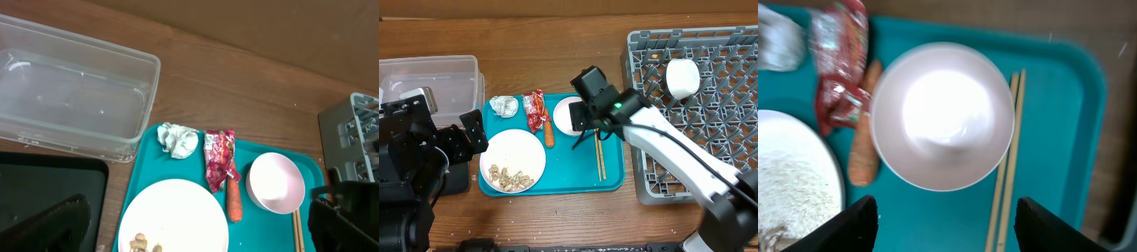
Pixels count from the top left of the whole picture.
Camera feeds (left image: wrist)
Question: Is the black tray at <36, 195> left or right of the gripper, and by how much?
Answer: 0.272 metres to the left

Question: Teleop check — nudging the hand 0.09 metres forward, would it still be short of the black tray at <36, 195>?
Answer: yes

